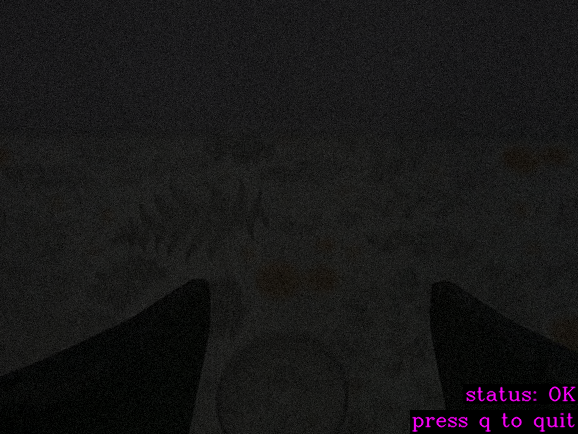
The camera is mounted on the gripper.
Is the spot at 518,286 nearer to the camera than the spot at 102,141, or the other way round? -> the spot at 518,286
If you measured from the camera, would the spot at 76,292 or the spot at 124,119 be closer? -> The spot at 76,292, it seems.
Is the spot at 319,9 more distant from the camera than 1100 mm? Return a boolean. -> False
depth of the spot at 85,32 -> That's 506 mm.
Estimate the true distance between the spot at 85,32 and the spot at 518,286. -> About 474 mm apart.
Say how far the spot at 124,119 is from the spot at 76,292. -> Looks like 217 mm.
